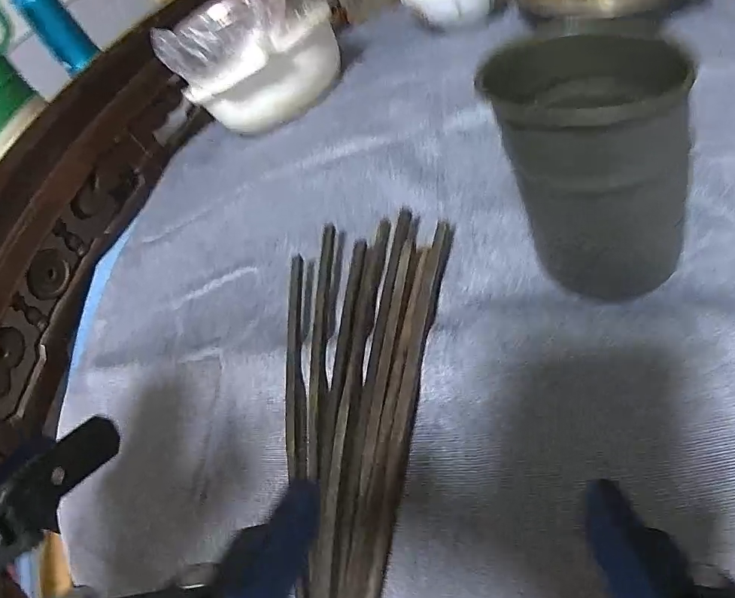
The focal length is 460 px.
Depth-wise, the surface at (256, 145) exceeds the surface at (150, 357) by 0.137 meters.
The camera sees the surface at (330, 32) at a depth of 0.449 meters.
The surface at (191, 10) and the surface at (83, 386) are 0.599 meters apart.
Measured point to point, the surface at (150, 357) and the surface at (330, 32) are 0.373 meters apart.
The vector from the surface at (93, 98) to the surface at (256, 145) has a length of 0.270 meters.
